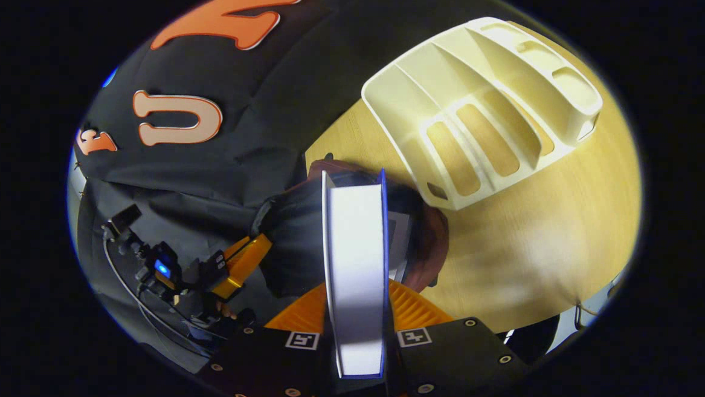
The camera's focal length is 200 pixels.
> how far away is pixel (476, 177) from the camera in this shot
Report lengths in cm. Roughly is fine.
~30 cm
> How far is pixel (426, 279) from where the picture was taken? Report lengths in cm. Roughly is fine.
~32 cm
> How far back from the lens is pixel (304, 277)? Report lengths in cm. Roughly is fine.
~29 cm
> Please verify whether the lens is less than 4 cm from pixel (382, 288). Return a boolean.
false
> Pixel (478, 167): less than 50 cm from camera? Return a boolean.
true
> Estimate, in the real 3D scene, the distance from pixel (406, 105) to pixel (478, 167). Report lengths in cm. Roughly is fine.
~19 cm
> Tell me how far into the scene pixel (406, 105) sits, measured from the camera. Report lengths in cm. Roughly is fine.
~33 cm
